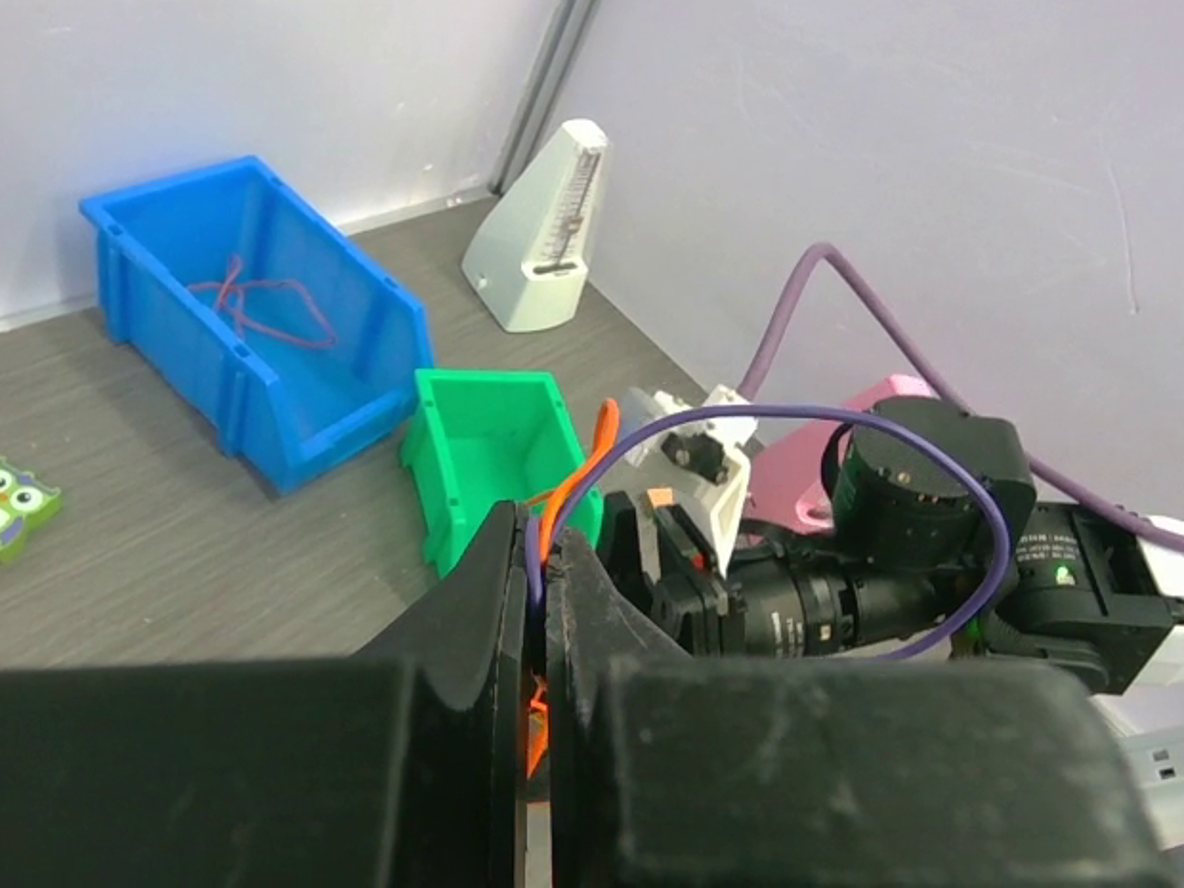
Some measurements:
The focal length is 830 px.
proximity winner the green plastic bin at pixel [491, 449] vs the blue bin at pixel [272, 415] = blue bin
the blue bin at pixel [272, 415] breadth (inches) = 6.8
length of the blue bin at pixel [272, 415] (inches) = 10.2
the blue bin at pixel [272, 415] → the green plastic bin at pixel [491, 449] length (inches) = 8.5
